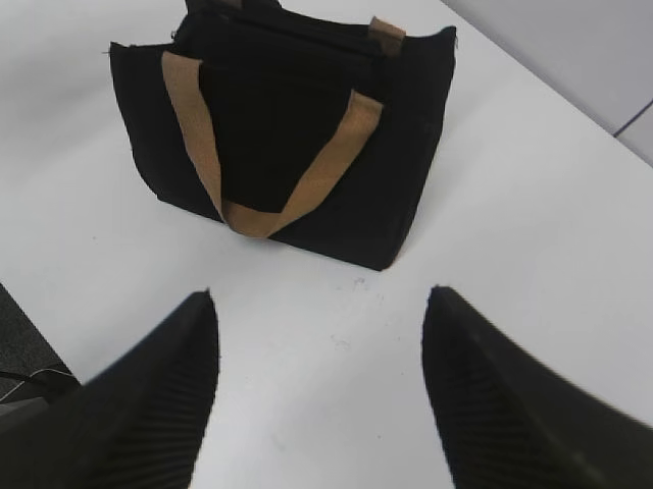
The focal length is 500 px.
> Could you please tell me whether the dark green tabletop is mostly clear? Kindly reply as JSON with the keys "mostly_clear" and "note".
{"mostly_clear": true, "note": "The tabletop is white, not dark green."}
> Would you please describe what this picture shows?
A black fabric bag with tan straps lies on a white surface, with two dark gripper fingers reaching in from the bottom of the view.
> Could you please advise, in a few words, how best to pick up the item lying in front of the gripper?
Lift it gently by a strap.
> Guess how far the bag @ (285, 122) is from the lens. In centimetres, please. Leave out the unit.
35.8
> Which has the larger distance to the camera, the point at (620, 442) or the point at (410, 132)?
point at (410, 132)
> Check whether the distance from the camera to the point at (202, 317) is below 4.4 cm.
no
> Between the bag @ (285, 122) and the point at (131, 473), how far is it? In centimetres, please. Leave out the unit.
31.0
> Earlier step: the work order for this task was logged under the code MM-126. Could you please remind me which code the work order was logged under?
The work order was logged under the code MM-126.
